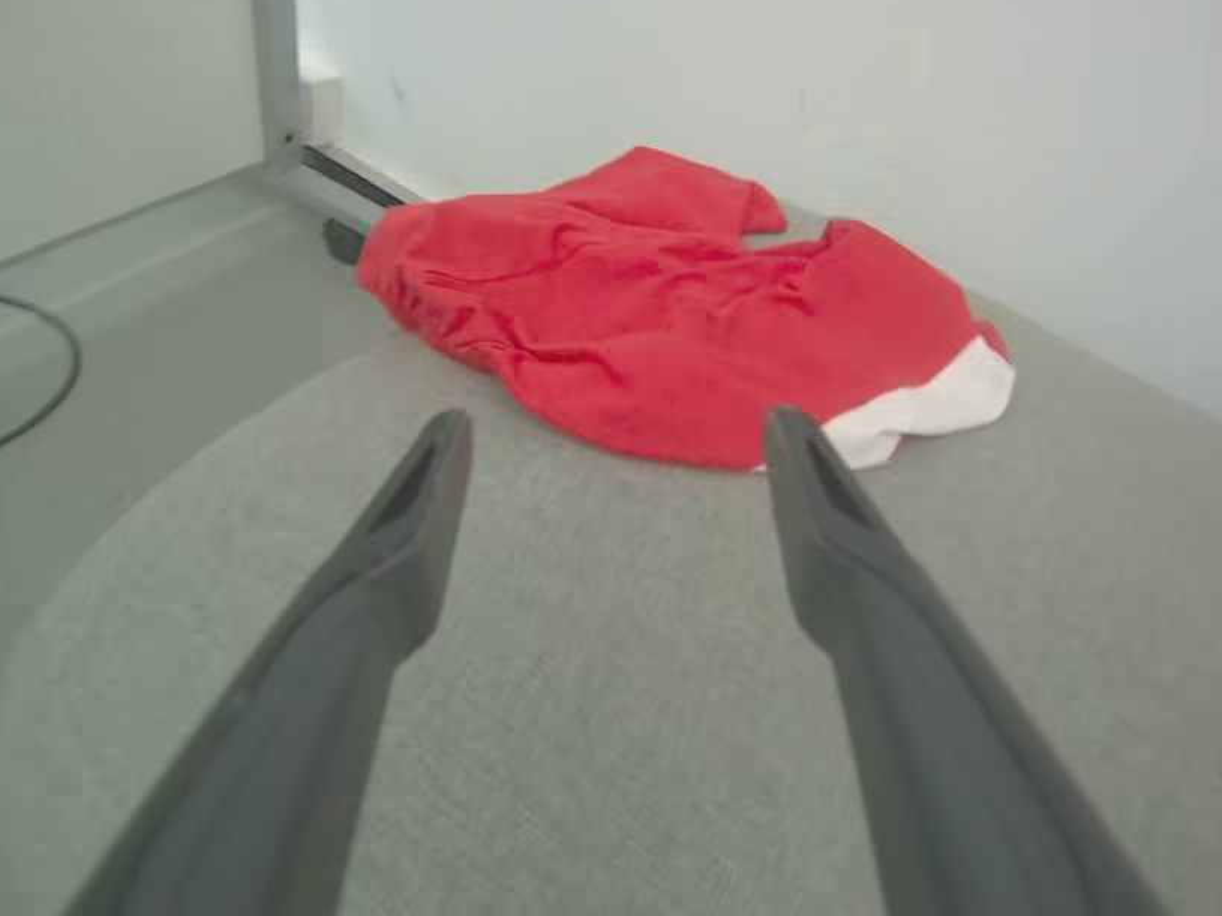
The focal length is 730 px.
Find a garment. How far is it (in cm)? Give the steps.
Position in the image: (670, 317)
Opposite edges: (387, 214), (990, 423)
Span in the image = sqrt((990 - 387)**2 + (423 - 214)**2) = 638 px
Physical span ~ 31.1 cm
Distance from the camera = focal length * physical span / span in the image = 730 * 31.1 / 638 = 35.6 cm
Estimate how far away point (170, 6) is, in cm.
69.5
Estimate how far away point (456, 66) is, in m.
0.781
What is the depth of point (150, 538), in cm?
25.0
